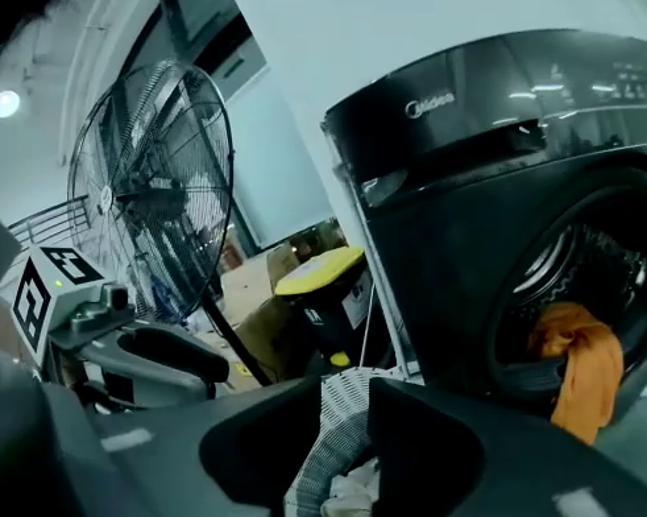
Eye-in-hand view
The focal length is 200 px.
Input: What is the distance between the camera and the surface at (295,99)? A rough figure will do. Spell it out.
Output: eight hundred sixty-nine millimetres
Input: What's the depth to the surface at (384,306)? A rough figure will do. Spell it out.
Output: five hundred two millimetres
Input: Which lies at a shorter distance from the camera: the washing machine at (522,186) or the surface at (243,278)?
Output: the washing machine at (522,186)
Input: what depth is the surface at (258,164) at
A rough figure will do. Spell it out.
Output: one thousand four hundred thirty-six millimetres
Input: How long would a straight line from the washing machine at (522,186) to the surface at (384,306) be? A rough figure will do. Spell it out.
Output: four hundred twenty-five millimetres
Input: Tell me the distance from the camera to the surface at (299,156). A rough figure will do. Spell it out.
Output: one thousand two hundred ninety-two millimetres
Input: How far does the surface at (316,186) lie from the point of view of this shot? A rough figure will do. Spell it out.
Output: one thousand three hundred twenty-eight millimetres
